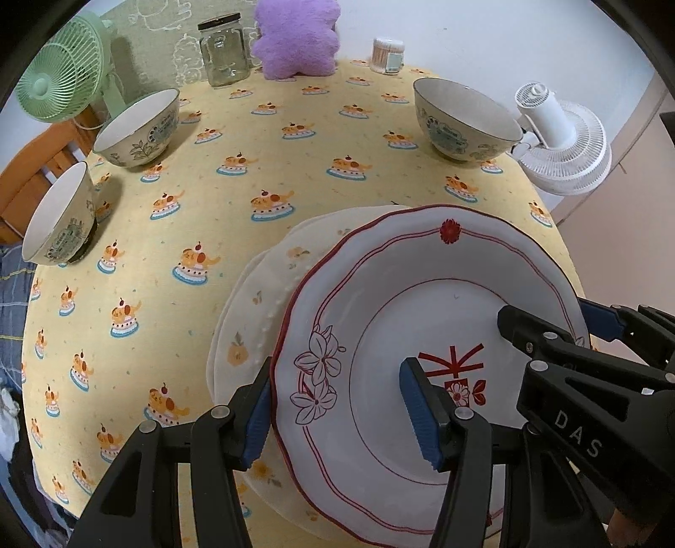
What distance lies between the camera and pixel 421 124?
0.22 meters

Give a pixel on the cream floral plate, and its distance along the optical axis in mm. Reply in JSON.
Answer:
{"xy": [270, 295], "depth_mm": 136}

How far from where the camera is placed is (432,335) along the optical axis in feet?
0.42

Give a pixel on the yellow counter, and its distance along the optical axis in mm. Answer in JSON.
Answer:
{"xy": [253, 169], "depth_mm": 223}

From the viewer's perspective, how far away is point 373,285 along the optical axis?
12.3cm

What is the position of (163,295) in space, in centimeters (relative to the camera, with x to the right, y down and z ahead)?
(-14.2, 0.1, 17.4)

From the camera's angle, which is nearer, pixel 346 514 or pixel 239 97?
pixel 346 514

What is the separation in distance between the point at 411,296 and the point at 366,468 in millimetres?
88

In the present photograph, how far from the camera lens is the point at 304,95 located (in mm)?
282

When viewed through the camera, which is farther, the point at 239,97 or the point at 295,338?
the point at 239,97

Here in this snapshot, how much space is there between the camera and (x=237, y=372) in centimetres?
12.0

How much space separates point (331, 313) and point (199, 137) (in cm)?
30.0

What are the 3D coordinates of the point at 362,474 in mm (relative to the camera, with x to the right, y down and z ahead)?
(10, 79, 94)

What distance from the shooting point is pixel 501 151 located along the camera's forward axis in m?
0.19

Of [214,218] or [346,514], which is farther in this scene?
[214,218]

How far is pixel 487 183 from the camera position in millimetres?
238

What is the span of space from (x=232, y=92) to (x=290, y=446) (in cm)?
45.9

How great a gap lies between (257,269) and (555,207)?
1288 mm

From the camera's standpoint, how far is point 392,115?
27.1 centimetres
